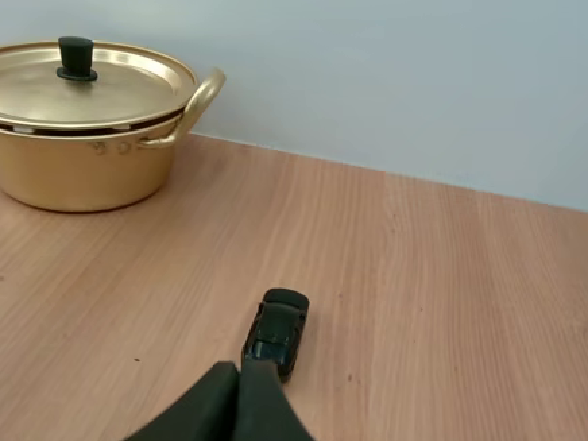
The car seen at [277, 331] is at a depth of 27 cm.
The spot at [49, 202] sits 36 cm from the camera.
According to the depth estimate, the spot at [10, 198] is 37 cm from the camera.
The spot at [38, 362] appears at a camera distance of 26 cm.
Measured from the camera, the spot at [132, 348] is 28 cm away.
